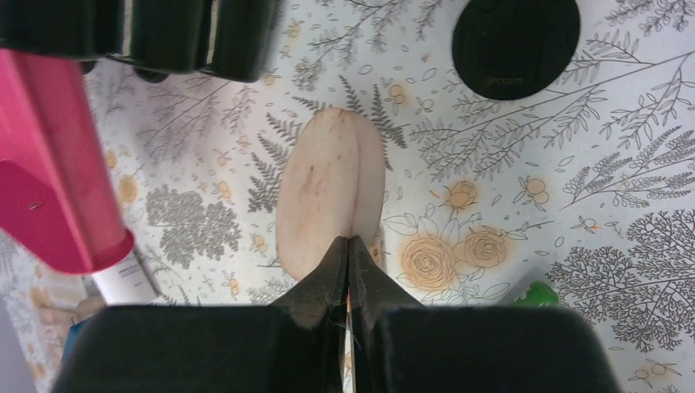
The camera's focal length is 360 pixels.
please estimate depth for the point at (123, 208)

about 399 mm

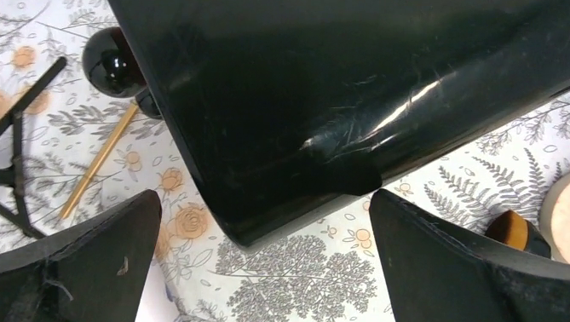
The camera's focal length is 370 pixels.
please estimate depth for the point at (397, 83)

about 125 mm

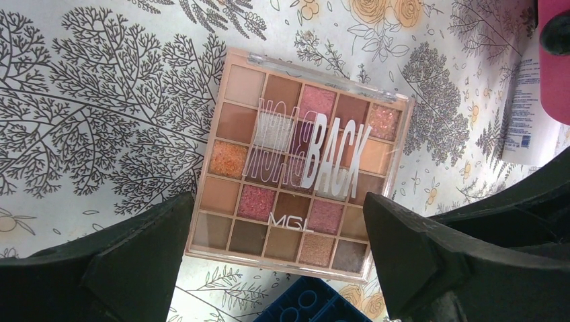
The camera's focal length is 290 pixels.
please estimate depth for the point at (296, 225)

about 156 mm

